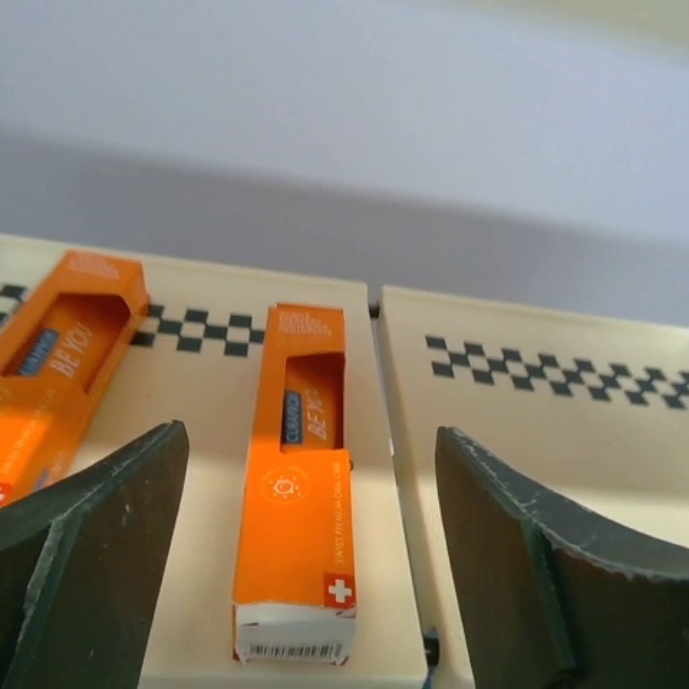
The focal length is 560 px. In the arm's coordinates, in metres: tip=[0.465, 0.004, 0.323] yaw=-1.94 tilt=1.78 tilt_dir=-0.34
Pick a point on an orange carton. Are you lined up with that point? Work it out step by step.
Orange carton: pixel (7, 431)
Going straight down, the gripper lands at: (291, 532)
Error right in the picture ≈ -0.096 m
Error up in the picture ≈ 0.029 m
Picture right, in the arm's axes = (cos(yaw), sin(yaw)) = (cos(-1.94), sin(-1.94)) = (-0.361, -0.933)
Picture up, in the arm's axes = (-sin(yaw), cos(yaw)) = (0.933, -0.361)
Move = error right × picture right + error up × picture up = -0.096 × (-0.361, -0.933) + 0.029 × (0.933, -0.361) = (0.062, 0.079) m
Target = tip + move = (0.465, 0.004) + (0.062, 0.079) = (0.527, 0.083) m
Length of the move = √(0.062² + 0.079²) = 0.100 m
Lined up (within 0.02 m)? 0.100 ≥ 0.02, so no
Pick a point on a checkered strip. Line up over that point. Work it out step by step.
Checkered strip: pixel (600, 381)
Going straight down, the gripper lands at: (291, 532)
Error right in the picture ≈ 0.183 m
Error up in the picture ≈ 0.153 m
Picture right, in the arm's axes = (cos(yaw), sin(yaw)) = (cos(-1.94), sin(-1.94)) = (-0.361, -0.933)
Picture up, in the arm's axes = (-sin(yaw), cos(yaw)) = (0.933, -0.361)
Move = error right × picture right + error up × picture up = 0.183 × (-0.361, -0.933) + 0.153 × (0.933, -0.361) = (0.077, -0.226) m
Target = tip + move = (0.465, 0.004) + (0.077, -0.226) = (0.542, -0.222) m
Length of the move = √(0.077² + (-0.226)²) = 0.239 m
Lined up to begin with (within 0.02 m)? 0.239 ≥ 0.02, so no
